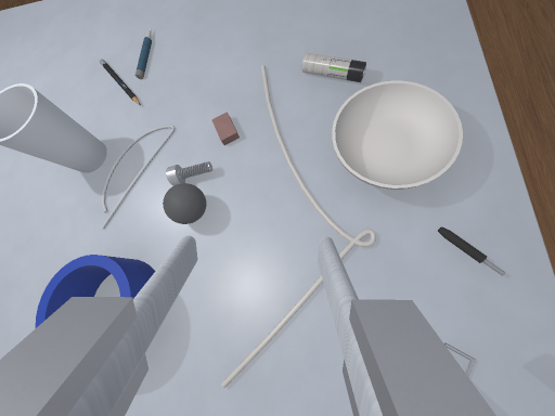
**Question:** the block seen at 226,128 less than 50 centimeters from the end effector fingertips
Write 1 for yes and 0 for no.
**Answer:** 1

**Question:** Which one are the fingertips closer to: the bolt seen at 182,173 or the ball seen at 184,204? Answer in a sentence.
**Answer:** If you compare the bolt seen at 182,173 and the ball seen at 184,204, the one nearest the gripper jaws is the ball.

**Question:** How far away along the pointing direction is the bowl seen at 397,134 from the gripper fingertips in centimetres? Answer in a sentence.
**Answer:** Depth-wise, along the approach, the bowl seen at 397,134 lies in front of the fingers by 16.2 centimeters.

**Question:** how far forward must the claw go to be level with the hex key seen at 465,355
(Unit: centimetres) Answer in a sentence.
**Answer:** In the pointing direction, the distance still to close between the jaws and the hex key seen at 465,355 is 4.0 centimeters.

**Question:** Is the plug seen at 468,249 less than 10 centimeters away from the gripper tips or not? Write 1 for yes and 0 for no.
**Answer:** 0

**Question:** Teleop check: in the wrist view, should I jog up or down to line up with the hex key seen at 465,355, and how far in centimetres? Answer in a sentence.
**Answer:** Viewed through the wrist-mounted camera, the hex key seen at 465,355 is displaced vertically from the gripper's boresight by 11.7 centimeters down.

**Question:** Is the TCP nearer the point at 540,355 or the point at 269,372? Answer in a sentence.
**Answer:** Of the point at 540,355 and the point at 269,372, the one the claw is nearest to is the point at 269,372.

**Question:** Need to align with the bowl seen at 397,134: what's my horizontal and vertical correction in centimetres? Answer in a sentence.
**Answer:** To point right at the bowl seen at 397,134, I need to shift 13.4 centimeters to the right and 4.6 centimeters up.

